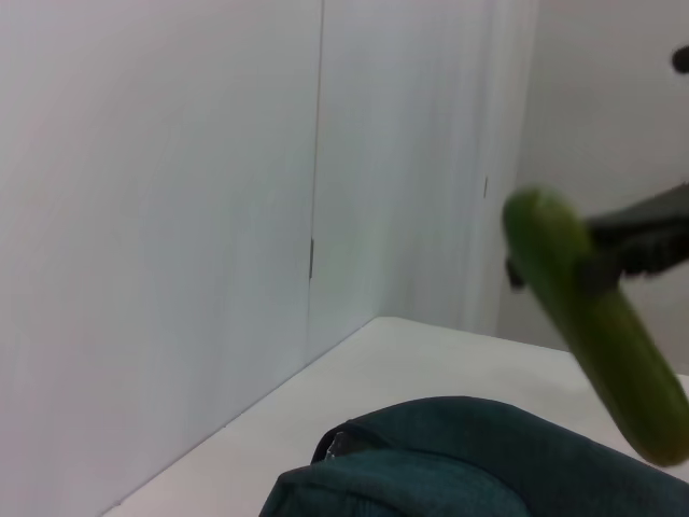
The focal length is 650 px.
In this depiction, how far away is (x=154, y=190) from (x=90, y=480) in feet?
0.659

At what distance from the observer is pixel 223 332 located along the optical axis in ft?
1.836

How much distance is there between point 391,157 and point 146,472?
49.7cm

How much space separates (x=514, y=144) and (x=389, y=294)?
797mm

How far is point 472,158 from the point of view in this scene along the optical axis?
3.986 feet

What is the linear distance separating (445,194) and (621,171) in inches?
27.41

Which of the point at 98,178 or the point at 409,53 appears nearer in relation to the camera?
the point at 98,178

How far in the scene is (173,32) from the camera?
44.2 centimetres

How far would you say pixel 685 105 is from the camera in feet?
4.894

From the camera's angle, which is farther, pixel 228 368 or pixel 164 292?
pixel 228 368

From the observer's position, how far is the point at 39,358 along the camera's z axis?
1.270 feet

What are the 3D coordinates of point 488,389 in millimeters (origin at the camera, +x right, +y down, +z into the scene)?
(164, 139, 715)

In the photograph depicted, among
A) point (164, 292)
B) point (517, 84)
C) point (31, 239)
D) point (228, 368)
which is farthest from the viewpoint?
point (517, 84)

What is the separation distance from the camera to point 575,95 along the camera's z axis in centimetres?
158.7

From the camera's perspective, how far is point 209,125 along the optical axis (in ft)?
1.615

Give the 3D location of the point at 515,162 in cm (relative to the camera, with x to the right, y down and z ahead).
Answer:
(43.7, -24.5, 162.3)

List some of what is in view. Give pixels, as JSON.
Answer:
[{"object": "bag", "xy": [463, 464]}, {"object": "cucumber", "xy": [598, 324]}]

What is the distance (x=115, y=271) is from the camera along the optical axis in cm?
43.1
